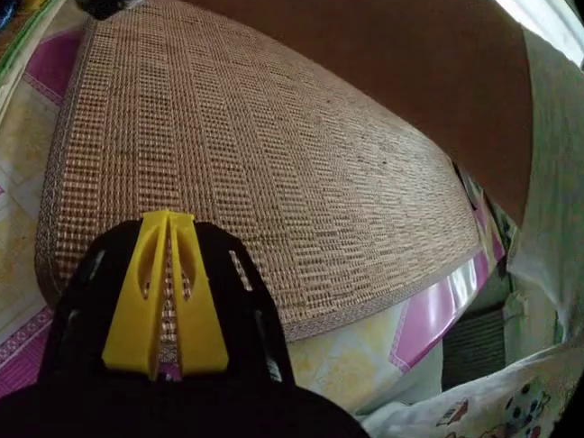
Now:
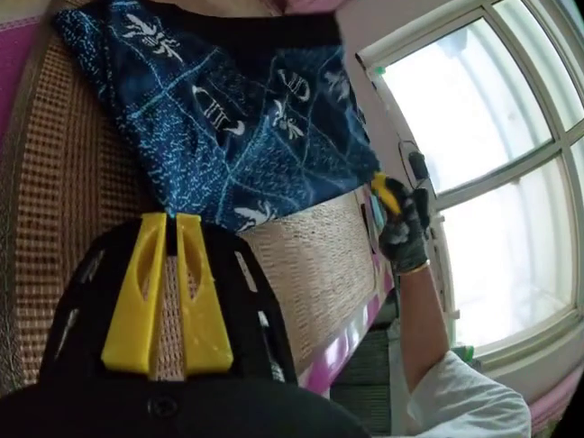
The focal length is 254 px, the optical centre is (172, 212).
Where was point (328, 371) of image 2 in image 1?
[429, 324]
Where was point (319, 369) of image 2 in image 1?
[416, 317]
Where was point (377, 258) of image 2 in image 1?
[479, 213]
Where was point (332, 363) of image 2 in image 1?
[433, 315]
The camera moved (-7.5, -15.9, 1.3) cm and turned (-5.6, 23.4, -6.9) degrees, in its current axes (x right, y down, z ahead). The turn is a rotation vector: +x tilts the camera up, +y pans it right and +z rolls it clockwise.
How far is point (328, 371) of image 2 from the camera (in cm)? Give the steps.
In image 1: (429, 324)
Lens distortion: too large to triangulate
Estimated depth ≈ 46.7 cm
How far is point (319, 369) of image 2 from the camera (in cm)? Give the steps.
In image 1: (416, 317)
Lens distortion: too large to triangulate
Estimated depth ≈ 43.9 cm
